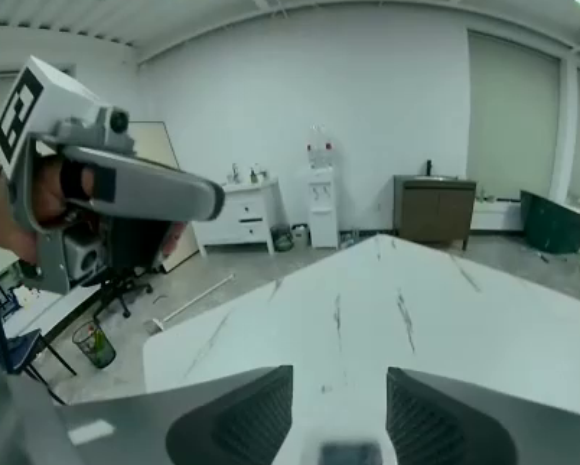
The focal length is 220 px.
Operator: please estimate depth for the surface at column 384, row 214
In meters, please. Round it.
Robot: 2.6
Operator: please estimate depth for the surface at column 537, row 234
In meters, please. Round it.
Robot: 1.6
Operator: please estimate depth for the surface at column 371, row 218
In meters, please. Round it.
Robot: 2.6
